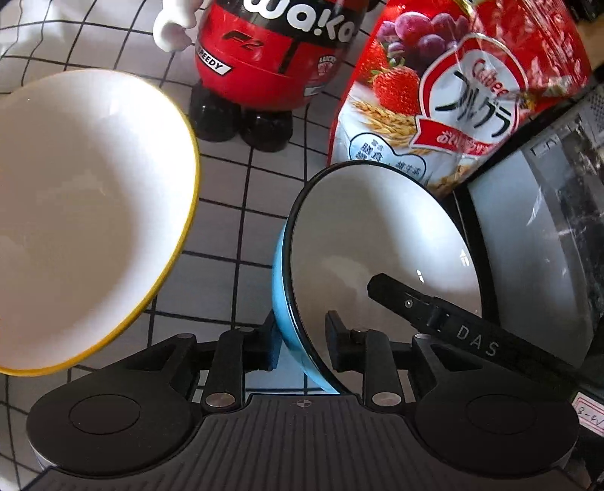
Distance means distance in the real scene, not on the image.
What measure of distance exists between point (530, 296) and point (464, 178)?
0.13 m

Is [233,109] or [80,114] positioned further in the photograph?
[233,109]

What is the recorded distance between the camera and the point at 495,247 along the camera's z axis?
245mm

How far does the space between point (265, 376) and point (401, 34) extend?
20.7cm

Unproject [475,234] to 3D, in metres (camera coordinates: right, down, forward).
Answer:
(0.188, -0.012, 0.266)

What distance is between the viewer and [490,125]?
0.592 ft

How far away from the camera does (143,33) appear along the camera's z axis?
15.9cm

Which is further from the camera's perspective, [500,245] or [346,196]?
[500,245]

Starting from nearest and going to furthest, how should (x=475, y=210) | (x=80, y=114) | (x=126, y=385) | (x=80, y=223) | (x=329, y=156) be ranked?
(x=126, y=385) < (x=80, y=114) < (x=80, y=223) < (x=329, y=156) < (x=475, y=210)

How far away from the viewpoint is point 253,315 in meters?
0.17

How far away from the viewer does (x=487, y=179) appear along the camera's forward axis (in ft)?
0.86

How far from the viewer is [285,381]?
0.16m

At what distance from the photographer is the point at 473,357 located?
0.236ft

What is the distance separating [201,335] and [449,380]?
5.12 inches

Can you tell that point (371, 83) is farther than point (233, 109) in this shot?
No

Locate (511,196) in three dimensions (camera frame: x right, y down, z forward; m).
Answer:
(0.217, -0.051, 0.232)

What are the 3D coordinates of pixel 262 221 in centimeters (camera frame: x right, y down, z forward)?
(-2.9, -1.7, 19.5)

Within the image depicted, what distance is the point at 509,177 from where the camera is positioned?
0.776 ft

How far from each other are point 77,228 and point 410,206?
0.691 ft

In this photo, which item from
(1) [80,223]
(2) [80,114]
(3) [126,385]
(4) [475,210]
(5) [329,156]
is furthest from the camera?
(4) [475,210]

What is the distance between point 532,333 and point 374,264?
0.18 metres

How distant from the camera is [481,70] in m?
0.14

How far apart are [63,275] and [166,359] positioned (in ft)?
0.35
